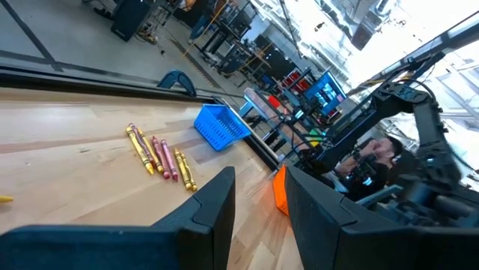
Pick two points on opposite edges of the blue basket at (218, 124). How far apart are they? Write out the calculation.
Physical size ≈ 10.4 cm
Opposite edges: (201, 108), (234, 141)
Apparent size = √((234 - 201)² + (141 - 108)²) = 47 px
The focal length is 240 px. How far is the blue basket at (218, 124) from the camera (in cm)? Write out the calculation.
Depth = focal length × physical size / apparent size = 240 × 10.4 / 47 = 53.1 cm
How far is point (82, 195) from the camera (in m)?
0.25
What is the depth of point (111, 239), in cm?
3.4
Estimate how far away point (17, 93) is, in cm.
28.6
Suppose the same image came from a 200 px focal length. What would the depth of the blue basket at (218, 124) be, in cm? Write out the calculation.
Depth = focal length × physical size / apparent size = 200 × 10.4 / 47 = 44.3 cm
